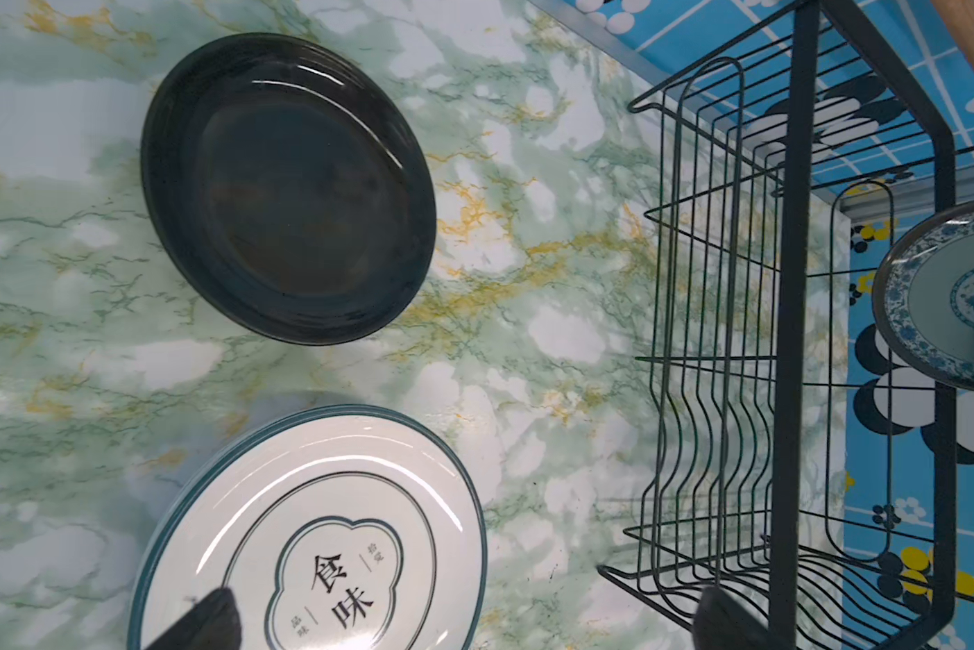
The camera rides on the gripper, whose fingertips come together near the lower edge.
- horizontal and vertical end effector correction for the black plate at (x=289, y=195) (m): 0.09 left, 0.04 up
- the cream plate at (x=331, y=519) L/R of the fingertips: left
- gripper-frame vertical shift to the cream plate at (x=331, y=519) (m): 0.10 down
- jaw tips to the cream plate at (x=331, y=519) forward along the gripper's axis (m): 0.12
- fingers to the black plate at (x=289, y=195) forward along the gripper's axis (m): 0.21
